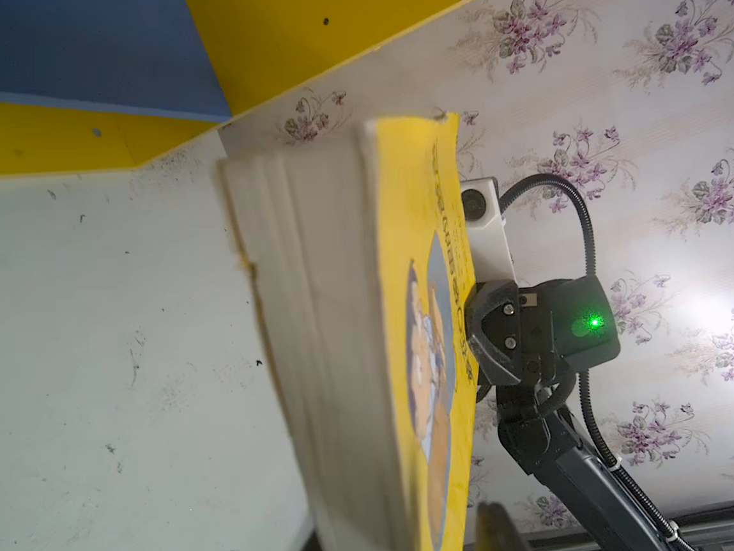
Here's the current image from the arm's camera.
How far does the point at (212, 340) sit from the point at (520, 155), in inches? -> 20.1in
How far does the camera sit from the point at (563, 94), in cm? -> 62.4cm
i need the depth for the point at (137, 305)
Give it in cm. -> 47.2cm
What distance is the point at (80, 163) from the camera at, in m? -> 0.453m
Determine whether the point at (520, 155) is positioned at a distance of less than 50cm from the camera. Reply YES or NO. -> NO
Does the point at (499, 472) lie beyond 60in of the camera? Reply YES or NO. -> NO
